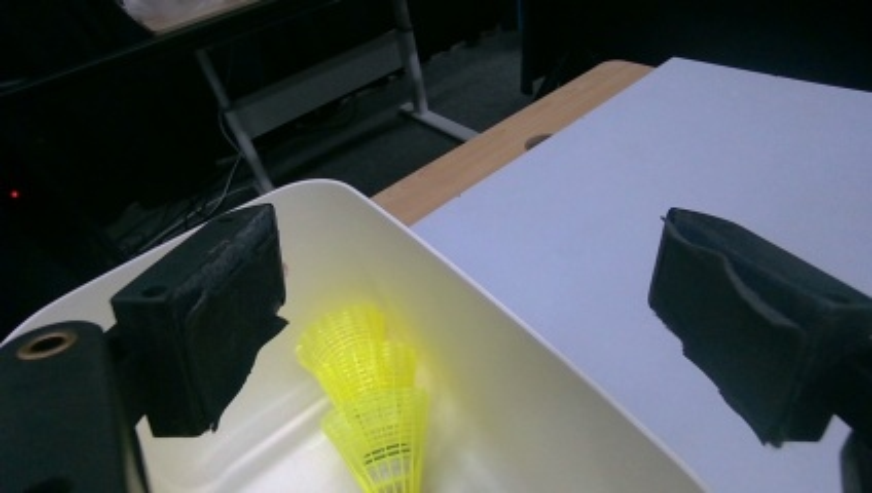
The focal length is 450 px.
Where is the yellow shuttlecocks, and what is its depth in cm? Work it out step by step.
Location: (375, 409)
Endpoints: (332, 440), (424, 440)
Span in the image = 424 − 332 = 92 px
Real span ≈ 5.4 cm
Distance from the camera = focal length × real span / span in the image = 450 × 5.4 / 92 = 26.4 cm
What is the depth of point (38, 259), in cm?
112.0
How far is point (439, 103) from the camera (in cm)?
207.7
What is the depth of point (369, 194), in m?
1.657
